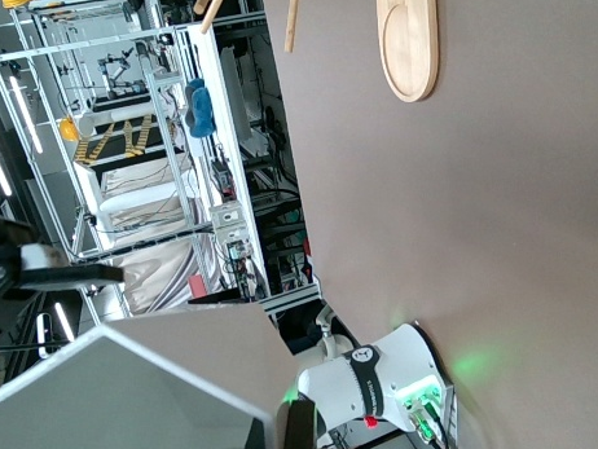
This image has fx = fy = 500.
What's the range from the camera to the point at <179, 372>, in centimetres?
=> approx. 13.9cm
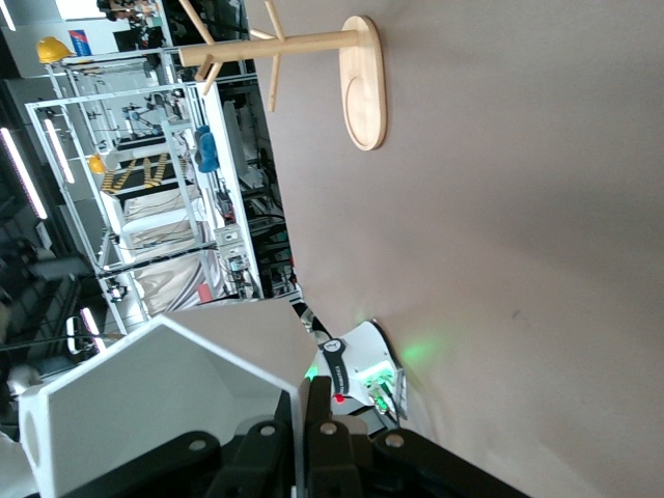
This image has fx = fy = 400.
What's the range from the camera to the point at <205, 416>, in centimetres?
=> approx. 18.0cm
